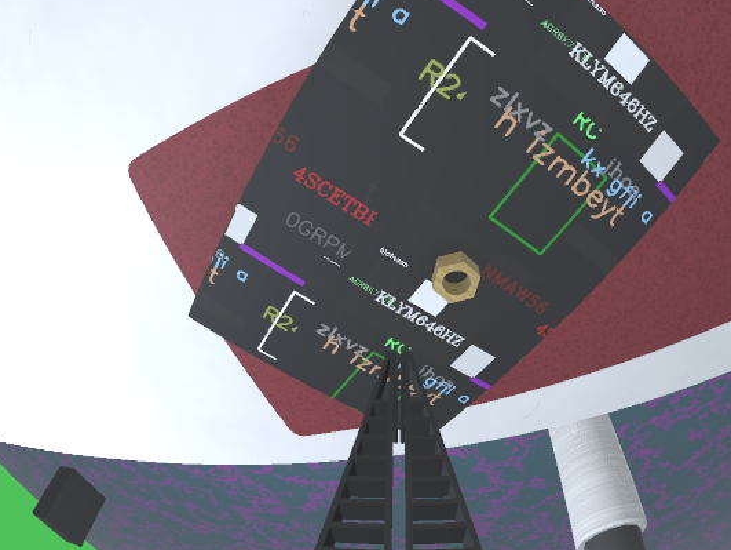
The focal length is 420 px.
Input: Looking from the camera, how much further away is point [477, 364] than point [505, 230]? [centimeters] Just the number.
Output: 4.0
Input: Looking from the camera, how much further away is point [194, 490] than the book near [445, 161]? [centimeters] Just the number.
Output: 176.2
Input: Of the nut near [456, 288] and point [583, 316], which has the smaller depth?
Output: nut near [456, 288]
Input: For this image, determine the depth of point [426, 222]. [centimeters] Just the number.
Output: 17.9
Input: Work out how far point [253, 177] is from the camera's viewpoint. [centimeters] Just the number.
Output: 17.8
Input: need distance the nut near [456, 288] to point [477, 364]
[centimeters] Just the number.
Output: 5.4
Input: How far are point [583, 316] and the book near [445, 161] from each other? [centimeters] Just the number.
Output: 14.4
